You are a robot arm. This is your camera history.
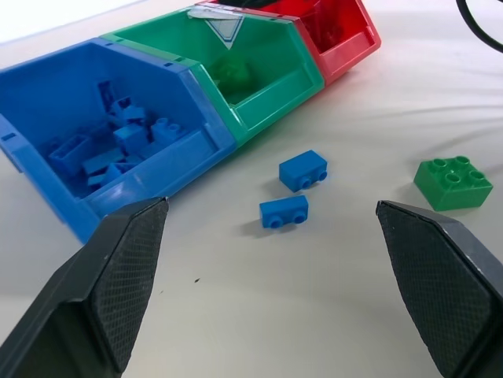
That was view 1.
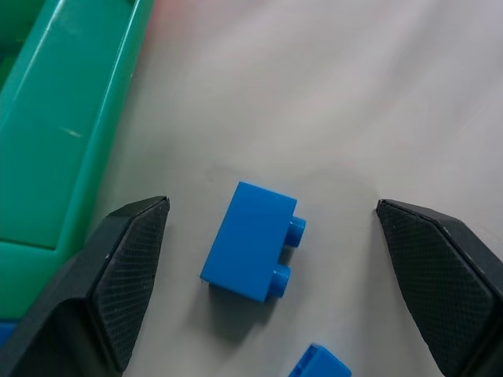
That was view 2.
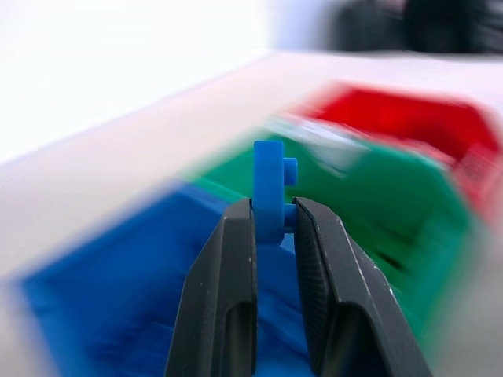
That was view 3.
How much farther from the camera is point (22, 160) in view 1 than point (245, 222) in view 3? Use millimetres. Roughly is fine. 96 millimeters
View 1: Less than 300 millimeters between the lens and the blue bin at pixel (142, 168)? yes
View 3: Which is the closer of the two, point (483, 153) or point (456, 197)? point (456, 197)
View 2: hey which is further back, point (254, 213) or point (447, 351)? point (254, 213)
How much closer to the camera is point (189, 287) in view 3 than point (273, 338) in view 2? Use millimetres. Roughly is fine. 26 millimeters
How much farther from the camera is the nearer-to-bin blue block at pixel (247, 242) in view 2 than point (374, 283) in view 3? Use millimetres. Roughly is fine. 25 millimeters
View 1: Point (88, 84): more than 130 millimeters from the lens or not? yes
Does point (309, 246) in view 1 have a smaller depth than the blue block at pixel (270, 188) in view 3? no
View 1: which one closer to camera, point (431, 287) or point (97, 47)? point (431, 287)
